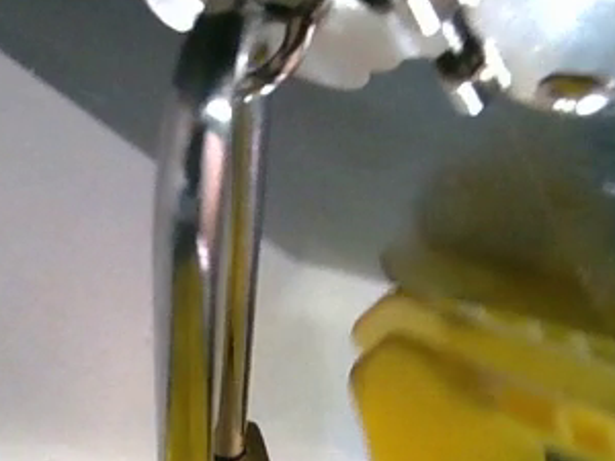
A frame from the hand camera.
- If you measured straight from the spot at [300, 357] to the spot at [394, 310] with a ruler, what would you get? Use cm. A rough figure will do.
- about 3 centimeters
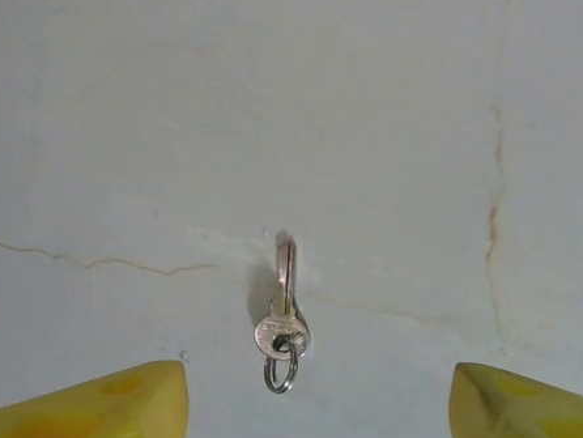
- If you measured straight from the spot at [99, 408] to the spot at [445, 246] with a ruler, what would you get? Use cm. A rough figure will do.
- about 9 centimeters
